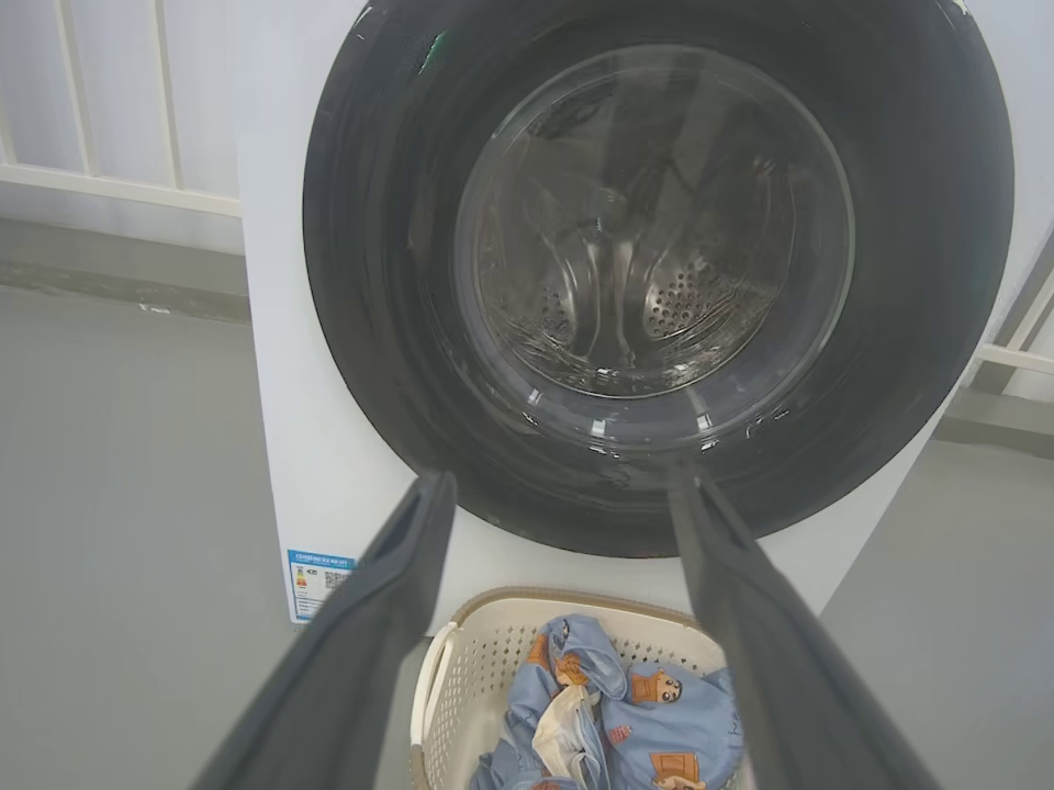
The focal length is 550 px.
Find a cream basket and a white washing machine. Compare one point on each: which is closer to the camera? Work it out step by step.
Cream basket: pixel (472, 668), depth ≈ 52.3 cm
White washing machine: pixel (315, 462), depth ≈ 47.3 cm
Depths: 47.3 < 52.3
Closer: white washing machine
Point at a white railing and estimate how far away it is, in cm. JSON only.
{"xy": [77, 183], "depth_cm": 105.9}
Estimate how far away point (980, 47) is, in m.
0.302
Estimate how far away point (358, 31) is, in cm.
30.5
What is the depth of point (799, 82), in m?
0.337
